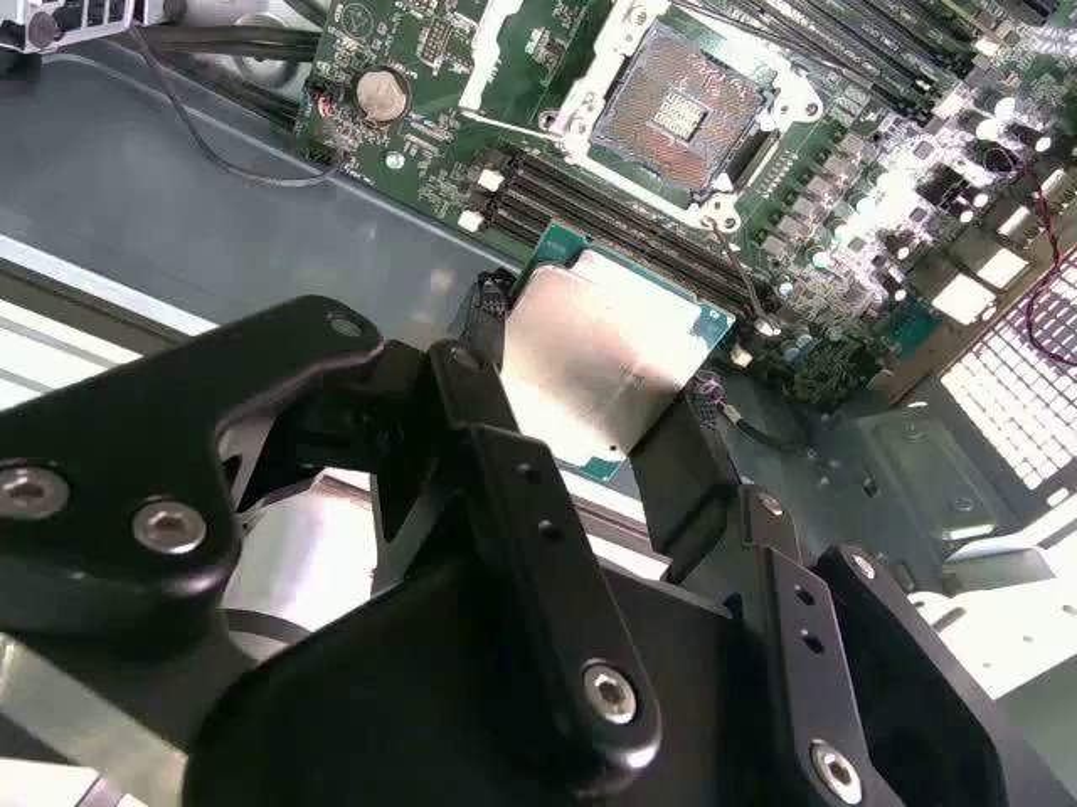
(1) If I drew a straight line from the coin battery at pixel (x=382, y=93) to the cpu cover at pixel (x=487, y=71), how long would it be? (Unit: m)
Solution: 0.064 m
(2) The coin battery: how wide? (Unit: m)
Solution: 0.022 m
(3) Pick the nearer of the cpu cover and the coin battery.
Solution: the cpu cover
